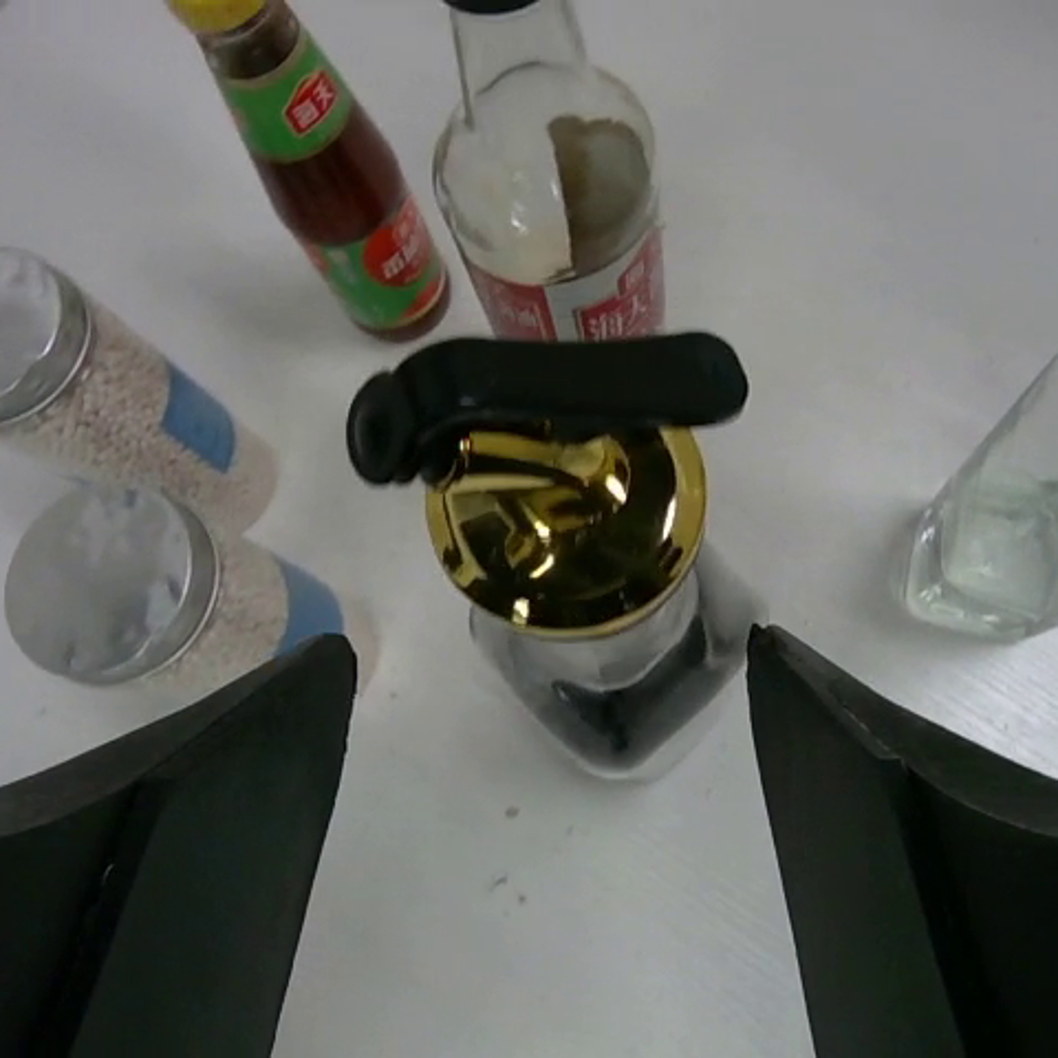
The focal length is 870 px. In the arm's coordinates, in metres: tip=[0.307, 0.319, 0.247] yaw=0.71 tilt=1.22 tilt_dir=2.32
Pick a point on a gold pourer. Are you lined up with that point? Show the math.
Gold pourer: pixel (578, 486)
Spot straight below the gripper: (549, 648)
Offset right in the image ~ 0.012 m
Offset up in the image ~ 0.004 m
Image right, in the arm's axes = (cos(yaw), sin(yaw)) = (cos(0.71), sin(0.71)) = (0.758, 0.652)
Image up, in the arm's axes = (-sin(yaw), cos(yaw)) = (-0.652, 0.758)
Move = offset right * image right + offset up * image up = 0.012 * (0.758, 0.652) + 0.004 * (-0.652, 0.758) = (0.006, 0.011) m
Target = tip + move = (0.307, 0.319) + (0.006, 0.011) = (0.313, 0.330) m
Distance to move = sqrt(0.006**2 + 0.011**2) = 0.013 m
Lined up (within 0.02 m)? 0.013 < 0.02, so yes
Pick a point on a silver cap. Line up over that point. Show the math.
Silver cap: pixel (113, 574)
Spot straight below the gripper: (549, 648)
Offset right in the image ~ -0.131 m
Offset up in the image ~ 0.039 m
Image right, in the arm's axes = (cos(yaw), sin(yaw)) = (cos(0.71), sin(0.71)) = (0.758, 0.652)
Image up, in the arm's axes = (-sin(yaw), cos(yaw)) = (-0.652, 0.758)
Move = offset right * image right + offset up * image up = -0.131 * (0.758, 0.652) + 0.039 * (-0.652, 0.758) = (-0.125, -0.056) m
Target = tip + move = (0.307, 0.319) + (-0.125, -0.056) = (0.182, 0.263) m
Distance to move = sqrt((-0.125)**2 + (-0.056)**2) = 0.137 m
Lined up before the move (within 0.02 m)? 0.137 >= 0.02, so no
